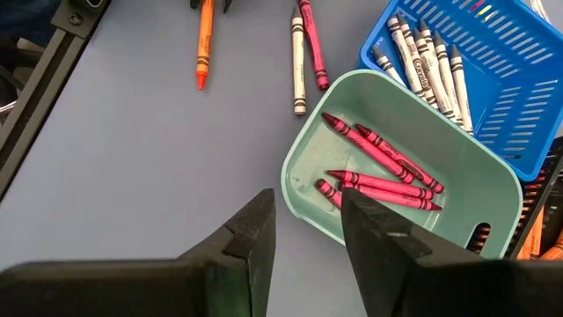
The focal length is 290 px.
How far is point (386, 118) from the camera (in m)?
0.21
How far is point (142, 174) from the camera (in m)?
0.21
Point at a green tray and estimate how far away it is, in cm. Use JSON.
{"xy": [370, 101], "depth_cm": 20.4}
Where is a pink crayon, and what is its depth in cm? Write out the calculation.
Position in the image: (399, 158)
Edge pixels: (356, 124), (441, 191)
Size in pixels = sqrt((441 - 356)^2 + (191 - 124)^2) = 108 px
True size ≈ 9.1 cm
Depth = focal length * true size / size in pixels = 290 * 9.1 / 108 = 24.4 cm
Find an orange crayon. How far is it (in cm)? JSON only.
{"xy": [206, 39], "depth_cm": 21.3}
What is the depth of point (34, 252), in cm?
19.2
